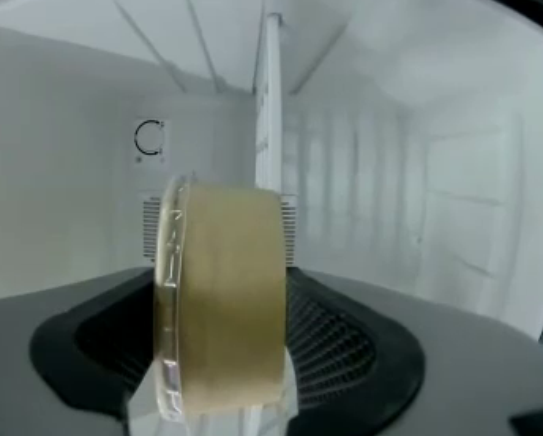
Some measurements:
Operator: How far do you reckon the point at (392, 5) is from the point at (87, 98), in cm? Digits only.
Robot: 25.6
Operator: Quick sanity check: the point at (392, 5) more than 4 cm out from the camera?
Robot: Yes.
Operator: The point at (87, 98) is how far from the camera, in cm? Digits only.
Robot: 16.4
